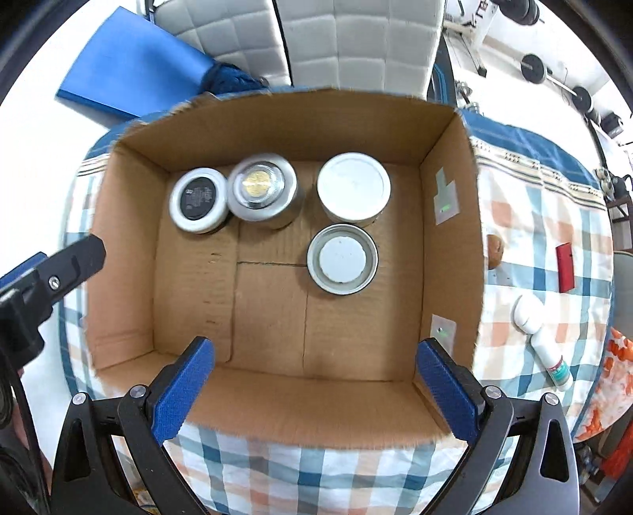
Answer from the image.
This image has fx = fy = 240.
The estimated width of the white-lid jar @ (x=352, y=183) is 2.8 inches.
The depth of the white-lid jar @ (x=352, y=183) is 8.5 inches.
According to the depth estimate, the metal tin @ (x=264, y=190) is 8.3 inches from the camera.
